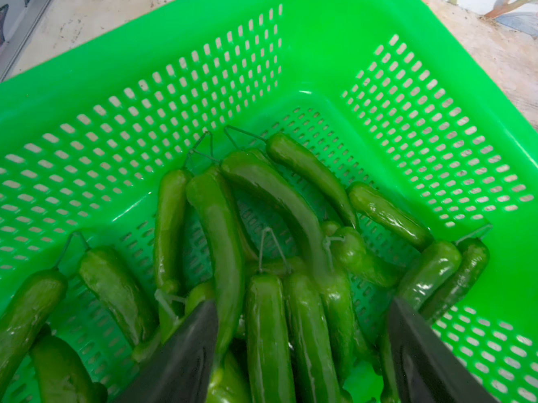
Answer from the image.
tool-frame planar gripper move to the bright green perforated basket located at (340,9):
right: 0.022 metres; up: 0.091 metres
the bright green perforated basket located at (340,9) camera distance:
0.169 metres
